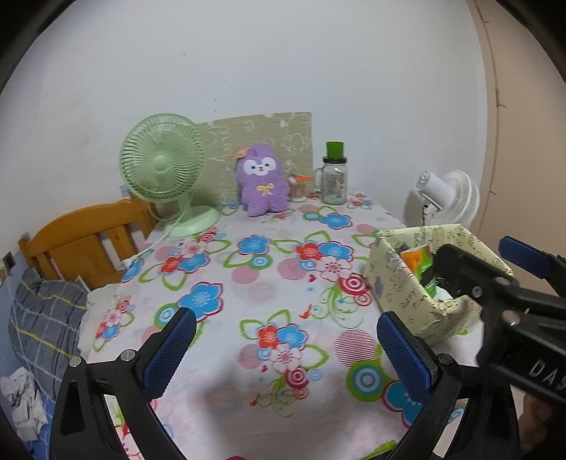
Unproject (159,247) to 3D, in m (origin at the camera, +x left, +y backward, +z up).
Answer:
(0.334, -0.508, 0.000)

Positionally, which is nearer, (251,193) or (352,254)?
(352,254)

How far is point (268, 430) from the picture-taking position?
6.75 inches

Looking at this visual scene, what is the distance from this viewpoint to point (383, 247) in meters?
0.277

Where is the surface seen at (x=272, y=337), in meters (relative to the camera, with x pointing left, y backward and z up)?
(0.018, -0.282, -0.124)

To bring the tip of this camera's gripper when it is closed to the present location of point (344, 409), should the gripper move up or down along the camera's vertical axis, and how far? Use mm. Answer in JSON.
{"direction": "down", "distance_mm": 145}

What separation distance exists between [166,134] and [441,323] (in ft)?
1.892

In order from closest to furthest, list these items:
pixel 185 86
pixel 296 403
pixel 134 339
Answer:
pixel 296 403, pixel 134 339, pixel 185 86

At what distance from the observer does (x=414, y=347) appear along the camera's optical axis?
0.072 metres

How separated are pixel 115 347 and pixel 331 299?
0.372 meters

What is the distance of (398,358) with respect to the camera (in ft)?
0.262

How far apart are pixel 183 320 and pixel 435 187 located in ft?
2.824

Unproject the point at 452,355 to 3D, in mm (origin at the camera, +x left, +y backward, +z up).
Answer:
(-232, -207, -151)

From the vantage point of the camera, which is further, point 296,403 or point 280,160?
point 280,160

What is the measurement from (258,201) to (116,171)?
53.2cm

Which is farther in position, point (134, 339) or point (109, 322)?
point (109, 322)

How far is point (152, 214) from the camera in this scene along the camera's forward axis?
2.032 feet

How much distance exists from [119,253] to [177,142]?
56.2 centimetres

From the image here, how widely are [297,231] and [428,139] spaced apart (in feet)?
2.510

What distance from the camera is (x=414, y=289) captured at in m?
0.207

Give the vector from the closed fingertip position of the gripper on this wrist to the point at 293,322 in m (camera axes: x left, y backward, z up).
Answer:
(-0.011, -0.171, -0.074)

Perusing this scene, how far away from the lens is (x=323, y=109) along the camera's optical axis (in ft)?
2.008

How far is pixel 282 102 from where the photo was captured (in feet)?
1.901

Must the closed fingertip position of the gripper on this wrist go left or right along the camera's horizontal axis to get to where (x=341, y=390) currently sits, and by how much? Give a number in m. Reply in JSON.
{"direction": "right", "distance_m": 0.066}

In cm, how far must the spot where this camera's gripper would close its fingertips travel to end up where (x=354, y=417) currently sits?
17.5

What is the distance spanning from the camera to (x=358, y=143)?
0.695m

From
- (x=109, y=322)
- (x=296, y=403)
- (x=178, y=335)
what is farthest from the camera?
(x=109, y=322)
